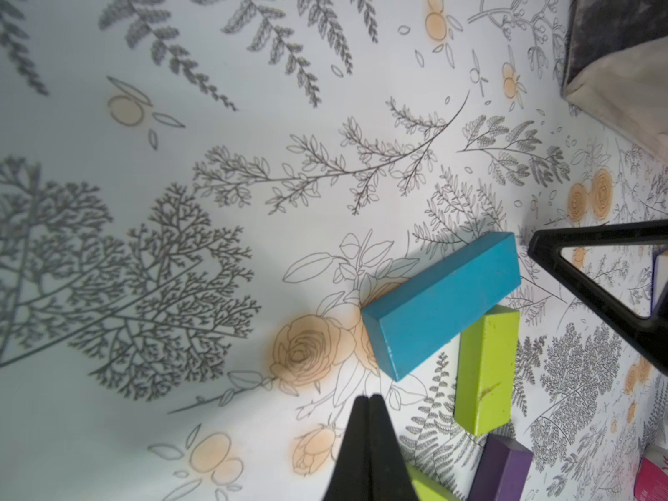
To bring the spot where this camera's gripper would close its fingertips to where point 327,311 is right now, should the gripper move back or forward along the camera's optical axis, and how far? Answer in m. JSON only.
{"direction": "forward", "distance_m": 0.018}

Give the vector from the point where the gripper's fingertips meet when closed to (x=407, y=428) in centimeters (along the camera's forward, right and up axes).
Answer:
(4.1, 2.6, -3.2)

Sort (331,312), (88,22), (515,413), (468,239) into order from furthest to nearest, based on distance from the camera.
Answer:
(515,413) → (468,239) → (331,312) → (88,22)

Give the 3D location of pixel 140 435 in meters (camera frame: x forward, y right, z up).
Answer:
(0.091, -0.057, -0.052)

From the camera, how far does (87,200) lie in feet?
0.269

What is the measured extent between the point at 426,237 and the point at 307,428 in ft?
0.301

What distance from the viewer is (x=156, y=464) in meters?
0.094

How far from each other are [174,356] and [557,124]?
23.6 cm

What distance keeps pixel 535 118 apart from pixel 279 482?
21.9 cm

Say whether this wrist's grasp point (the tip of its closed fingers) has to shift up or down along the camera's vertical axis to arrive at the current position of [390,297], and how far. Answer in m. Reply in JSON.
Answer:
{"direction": "up", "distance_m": 0.031}

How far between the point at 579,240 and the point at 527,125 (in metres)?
0.071

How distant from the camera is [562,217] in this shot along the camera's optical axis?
7.11 inches

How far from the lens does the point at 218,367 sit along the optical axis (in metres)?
0.099

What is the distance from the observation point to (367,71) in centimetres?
11.1

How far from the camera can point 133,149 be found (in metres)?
0.085

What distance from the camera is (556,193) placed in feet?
0.576

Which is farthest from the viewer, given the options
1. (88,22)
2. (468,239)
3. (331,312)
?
(468,239)

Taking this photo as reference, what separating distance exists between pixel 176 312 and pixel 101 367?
0.072ft

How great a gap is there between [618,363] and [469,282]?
26.0cm

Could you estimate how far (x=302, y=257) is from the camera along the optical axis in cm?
10.7

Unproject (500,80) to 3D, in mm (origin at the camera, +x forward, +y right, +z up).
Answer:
(143, 91, 86)

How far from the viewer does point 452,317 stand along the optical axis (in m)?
0.122

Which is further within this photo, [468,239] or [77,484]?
[468,239]

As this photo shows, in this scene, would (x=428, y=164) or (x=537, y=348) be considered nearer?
(x=428, y=164)

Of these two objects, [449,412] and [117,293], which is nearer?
[117,293]

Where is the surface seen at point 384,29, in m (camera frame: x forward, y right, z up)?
(0.113, 0.021, 0.084)

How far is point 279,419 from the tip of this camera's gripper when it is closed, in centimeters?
3.5
